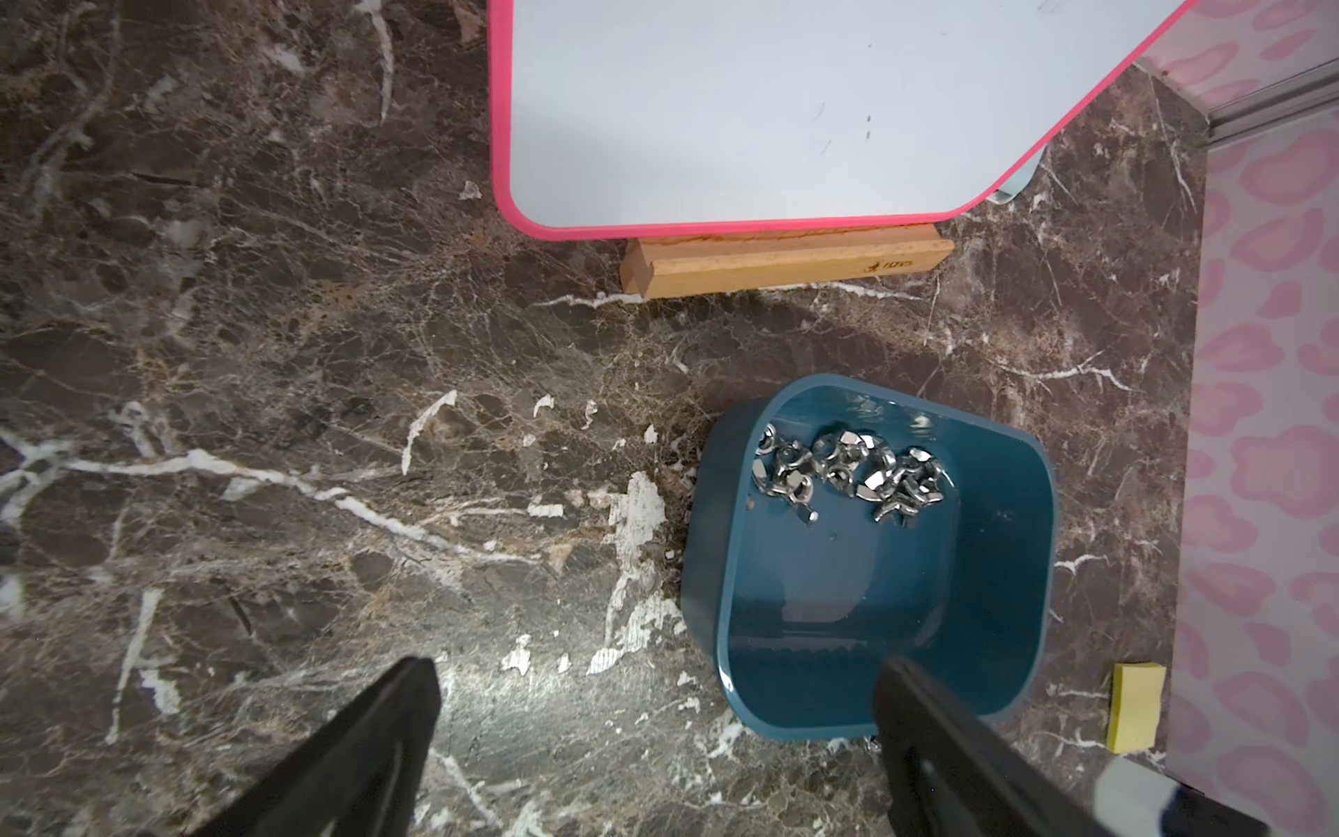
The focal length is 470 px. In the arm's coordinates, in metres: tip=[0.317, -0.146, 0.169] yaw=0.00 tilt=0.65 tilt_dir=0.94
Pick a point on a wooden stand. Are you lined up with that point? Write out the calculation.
Wooden stand: at (790, 262)
Spot straight below the gripper: (527, 538)
Gap right in the image ~ 0.111 m
Gap up in the image ~ 0.125 m
Image right, in the arm's axes = (cos(yaw), sin(yaw)) = (cos(0.00), sin(0.00)) = (1.000, 0.000)
Image up, in the arm's axes = (-sin(yaw), cos(yaw)) = (0.000, 1.000)
Move = gap right * image right + gap up * image up = 0.111 * (1.000, 0.000) + 0.125 * (0.000, 1.000) = (0.111, 0.125) m
Goal = tip + move = (0.317, -0.146) + (0.111, 0.125) = (0.428, -0.021) m
Distance to move = sqrt(0.111**2 + 0.125**2) = 0.167 m
Lined up (within 0.02 m)? 0.167 >= 0.02, so no
